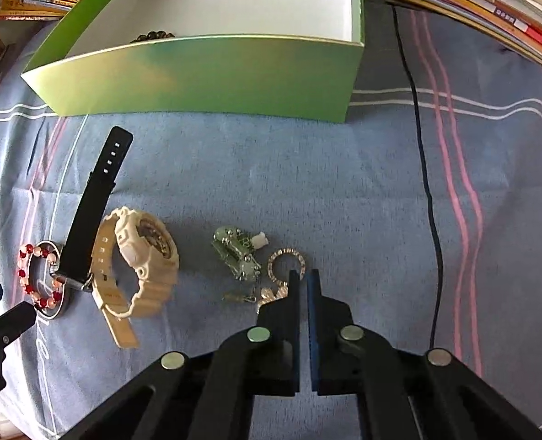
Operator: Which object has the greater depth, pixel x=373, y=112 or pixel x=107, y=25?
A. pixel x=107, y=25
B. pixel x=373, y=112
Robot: A.
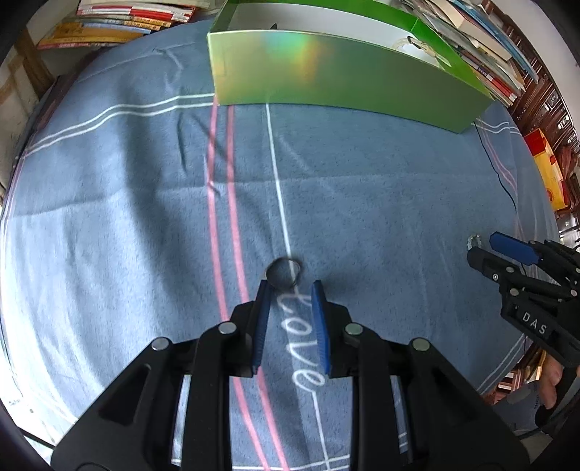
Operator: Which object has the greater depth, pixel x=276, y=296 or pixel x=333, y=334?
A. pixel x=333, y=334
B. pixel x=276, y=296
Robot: B.
